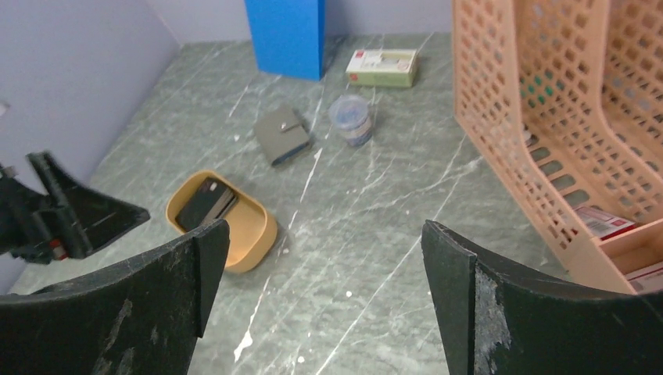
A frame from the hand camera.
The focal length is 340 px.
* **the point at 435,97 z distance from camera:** 21.1 inches.
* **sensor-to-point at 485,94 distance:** 15.0 inches.
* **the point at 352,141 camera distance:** 20.7 inches.
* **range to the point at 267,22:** 24.7 inches.
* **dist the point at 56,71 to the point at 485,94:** 30.3 inches.
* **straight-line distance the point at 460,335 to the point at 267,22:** 25.6 inches.
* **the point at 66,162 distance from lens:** 26.9 inches.
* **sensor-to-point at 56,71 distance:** 25.6 inches.
